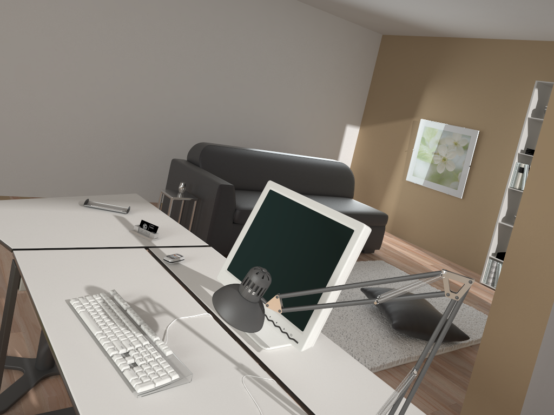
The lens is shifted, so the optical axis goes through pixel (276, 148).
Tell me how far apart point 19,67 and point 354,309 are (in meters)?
3.49

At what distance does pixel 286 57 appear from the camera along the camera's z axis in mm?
5892

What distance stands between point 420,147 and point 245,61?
2.46 meters

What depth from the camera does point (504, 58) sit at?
536 cm

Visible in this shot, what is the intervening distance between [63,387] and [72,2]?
3.42 meters

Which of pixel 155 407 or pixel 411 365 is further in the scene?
pixel 411 365

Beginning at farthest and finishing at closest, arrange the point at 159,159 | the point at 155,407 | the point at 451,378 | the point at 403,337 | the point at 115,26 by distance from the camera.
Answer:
the point at 159,159, the point at 115,26, the point at 403,337, the point at 451,378, the point at 155,407

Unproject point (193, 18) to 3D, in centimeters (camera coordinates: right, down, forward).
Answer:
(-89, -139, 506)

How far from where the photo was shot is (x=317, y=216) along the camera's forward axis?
145 cm

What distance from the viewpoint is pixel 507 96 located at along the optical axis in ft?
17.3

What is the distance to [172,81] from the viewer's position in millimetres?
5071

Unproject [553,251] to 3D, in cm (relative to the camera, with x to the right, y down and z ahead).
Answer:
(122, 46, 211)

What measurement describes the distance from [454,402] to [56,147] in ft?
12.7

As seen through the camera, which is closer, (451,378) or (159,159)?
(451,378)

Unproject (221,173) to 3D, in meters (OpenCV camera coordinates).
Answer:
(-0.52, 0.23, 4.46)

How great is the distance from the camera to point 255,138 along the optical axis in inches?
231

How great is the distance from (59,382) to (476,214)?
4.64 metres

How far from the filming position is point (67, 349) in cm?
118

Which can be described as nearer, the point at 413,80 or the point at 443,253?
the point at 443,253

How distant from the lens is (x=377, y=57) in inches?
269

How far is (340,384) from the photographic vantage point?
129 cm

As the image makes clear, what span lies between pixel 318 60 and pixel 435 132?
1732 mm

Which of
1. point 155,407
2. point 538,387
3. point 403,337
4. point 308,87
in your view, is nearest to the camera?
point 155,407
